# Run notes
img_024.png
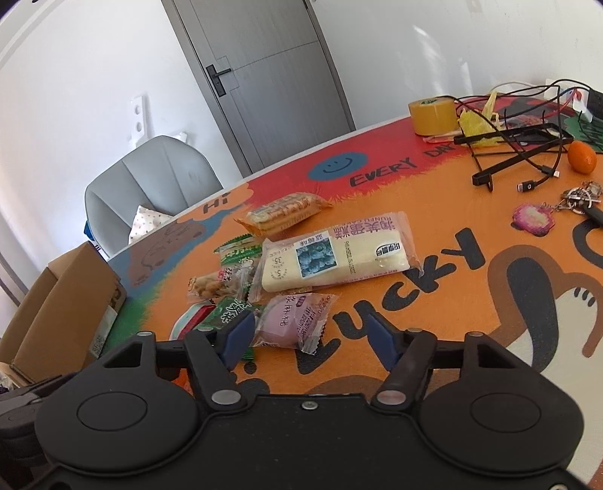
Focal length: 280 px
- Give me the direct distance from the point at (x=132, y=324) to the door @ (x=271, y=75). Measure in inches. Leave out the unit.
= 68.9
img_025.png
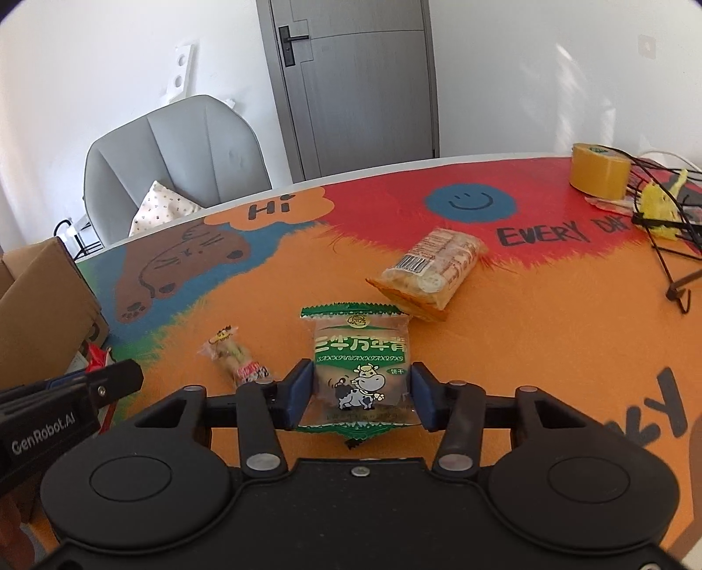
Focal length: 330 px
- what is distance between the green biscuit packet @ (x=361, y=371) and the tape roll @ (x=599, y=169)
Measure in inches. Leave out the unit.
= 13.7
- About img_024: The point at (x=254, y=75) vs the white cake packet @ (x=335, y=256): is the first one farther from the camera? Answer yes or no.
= Yes
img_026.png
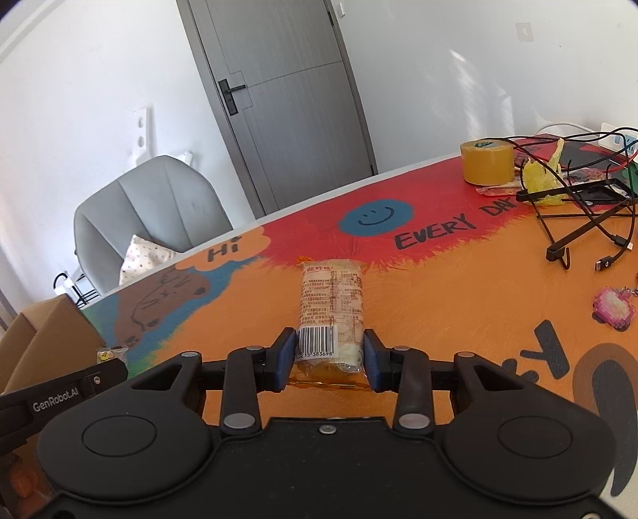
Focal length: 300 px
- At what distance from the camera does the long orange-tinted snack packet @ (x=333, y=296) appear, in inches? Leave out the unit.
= 5.9
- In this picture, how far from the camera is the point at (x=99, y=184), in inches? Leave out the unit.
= 57.3
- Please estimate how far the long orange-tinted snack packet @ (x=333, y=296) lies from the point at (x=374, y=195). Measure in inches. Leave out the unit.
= 11.7
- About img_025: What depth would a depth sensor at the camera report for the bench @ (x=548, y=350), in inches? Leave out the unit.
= 6.5
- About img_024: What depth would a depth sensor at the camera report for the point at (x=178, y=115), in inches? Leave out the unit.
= 60.2
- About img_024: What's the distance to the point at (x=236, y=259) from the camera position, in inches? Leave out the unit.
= 10.4
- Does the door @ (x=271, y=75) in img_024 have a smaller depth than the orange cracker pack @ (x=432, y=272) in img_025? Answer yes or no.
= No
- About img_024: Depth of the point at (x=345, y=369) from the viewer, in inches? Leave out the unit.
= 6.5
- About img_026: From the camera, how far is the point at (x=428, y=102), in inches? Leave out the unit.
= 39.4
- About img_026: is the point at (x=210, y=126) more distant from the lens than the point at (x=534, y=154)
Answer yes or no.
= Yes
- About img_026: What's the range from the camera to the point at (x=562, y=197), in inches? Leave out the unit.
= 10.8
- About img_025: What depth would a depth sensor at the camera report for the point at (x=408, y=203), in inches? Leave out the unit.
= 12.6
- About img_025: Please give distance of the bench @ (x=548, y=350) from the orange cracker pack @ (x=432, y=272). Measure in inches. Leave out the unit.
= 3.3
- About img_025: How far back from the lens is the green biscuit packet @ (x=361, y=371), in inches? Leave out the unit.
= 5.1
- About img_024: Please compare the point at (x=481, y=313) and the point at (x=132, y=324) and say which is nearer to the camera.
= point at (x=481, y=313)
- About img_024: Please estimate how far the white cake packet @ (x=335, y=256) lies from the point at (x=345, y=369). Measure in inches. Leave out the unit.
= 3.3
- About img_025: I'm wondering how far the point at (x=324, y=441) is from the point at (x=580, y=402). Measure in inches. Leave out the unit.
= 5.3
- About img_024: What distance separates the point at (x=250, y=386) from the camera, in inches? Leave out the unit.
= 7.0
